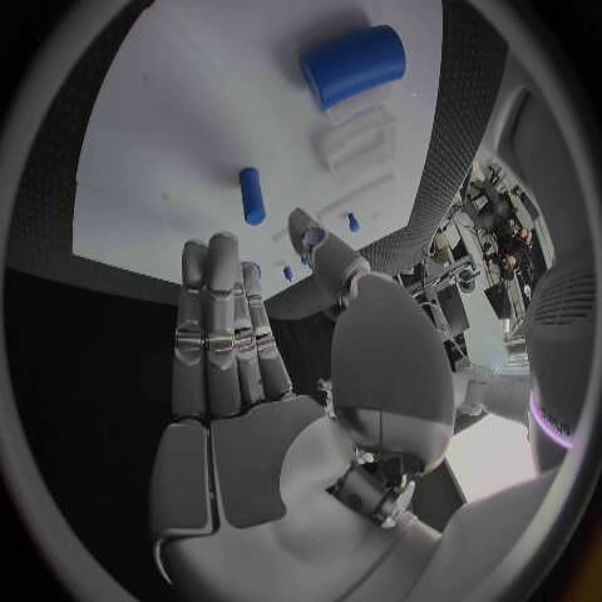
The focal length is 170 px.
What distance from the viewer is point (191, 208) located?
13.8 cm

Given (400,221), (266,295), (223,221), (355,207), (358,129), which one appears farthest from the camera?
(266,295)

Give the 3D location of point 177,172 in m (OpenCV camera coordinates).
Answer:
(-0.097, -0.084, 0.102)

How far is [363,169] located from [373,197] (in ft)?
0.158

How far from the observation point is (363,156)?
0.464ft

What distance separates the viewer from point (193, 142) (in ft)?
0.294

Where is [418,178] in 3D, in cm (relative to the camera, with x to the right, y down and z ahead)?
(17.5, -13.9, 18.0)

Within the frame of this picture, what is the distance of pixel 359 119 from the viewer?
0.354 ft

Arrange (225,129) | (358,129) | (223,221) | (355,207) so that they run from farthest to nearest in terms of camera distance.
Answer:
(355,207)
(223,221)
(358,129)
(225,129)

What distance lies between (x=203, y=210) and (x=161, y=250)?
0.076 metres

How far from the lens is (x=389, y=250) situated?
1.285 ft

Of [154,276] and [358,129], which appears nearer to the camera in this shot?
[358,129]

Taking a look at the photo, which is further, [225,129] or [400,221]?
[400,221]

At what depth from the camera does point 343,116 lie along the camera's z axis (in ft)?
0.343

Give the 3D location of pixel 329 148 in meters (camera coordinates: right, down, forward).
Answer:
(0.030, -0.112, 0.130)

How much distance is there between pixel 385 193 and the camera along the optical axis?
19.6cm

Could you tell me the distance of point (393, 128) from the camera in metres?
0.115

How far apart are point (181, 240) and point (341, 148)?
0.190 metres

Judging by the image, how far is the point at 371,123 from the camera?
0.111 meters

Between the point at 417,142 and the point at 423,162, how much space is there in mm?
38

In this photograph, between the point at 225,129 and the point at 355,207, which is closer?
the point at 225,129

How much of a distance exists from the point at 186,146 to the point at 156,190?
1.76 inches

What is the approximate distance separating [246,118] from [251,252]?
15.5 centimetres
